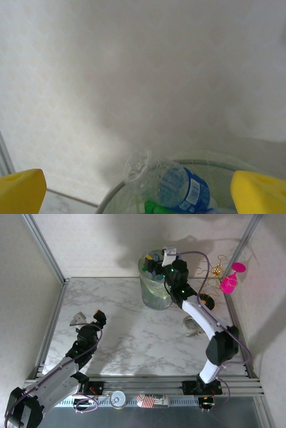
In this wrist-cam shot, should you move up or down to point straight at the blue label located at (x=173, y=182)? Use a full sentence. Per the wrist feed, pointing the jaws at the blue label located at (x=173, y=182) needs a move down.
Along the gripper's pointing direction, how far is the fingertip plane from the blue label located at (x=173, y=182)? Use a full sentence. The forward offset of the blue label located at (x=173, y=182) from the gripper's fingertips along the gripper's axis is 4.8 inches.
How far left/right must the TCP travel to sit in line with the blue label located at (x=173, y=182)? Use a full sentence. The TCP must translate sideways to align with the blue label located at (x=173, y=182), by 1.9 inches right.
